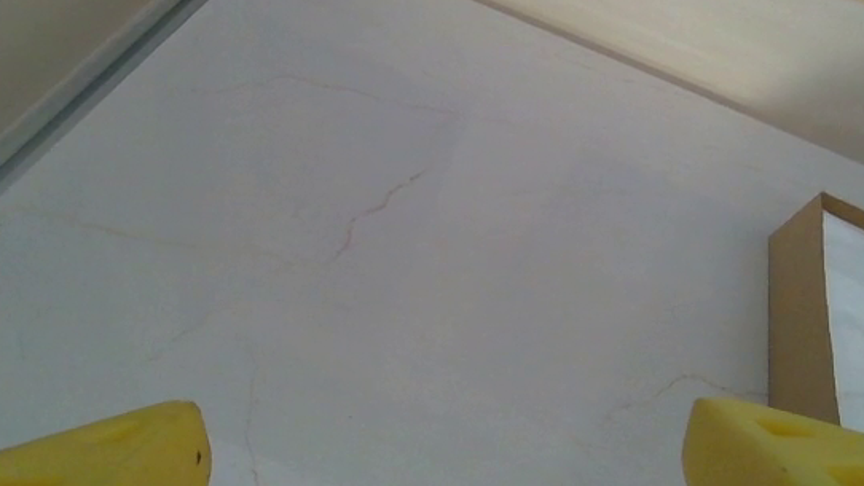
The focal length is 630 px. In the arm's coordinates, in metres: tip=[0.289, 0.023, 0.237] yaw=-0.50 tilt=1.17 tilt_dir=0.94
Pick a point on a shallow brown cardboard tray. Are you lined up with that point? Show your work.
Shallow brown cardboard tray: at (802, 373)
Spot straight below the gripper: below the image
Offset right in the image ≈ 0.274 m
Offset up in the image ≈ 0.125 m
Image right, in the arm's axes = (cos(yaw), sin(yaw)) = (cos(-0.50), sin(-0.50)) = (0.878, -0.479)
Image up, in the arm's axes = (-sin(yaw), cos(yaw)) = (0.479, 0.878)
Move = offset right · image right + offset up · image up = 0.274 · (0.878, -0.479) + 0.125 · (0.479, 0.878) = (0.300, -0.021) m
New position = tip + move = (0.289, 0.023) + (0.300, -0.021) = (0.589, 0.002) m
Length of the move = √(0.300² + (-0.021)²) = 0.301 m
Lined up (within 0.02 m)? 0.301 ≥ 0.02, so no
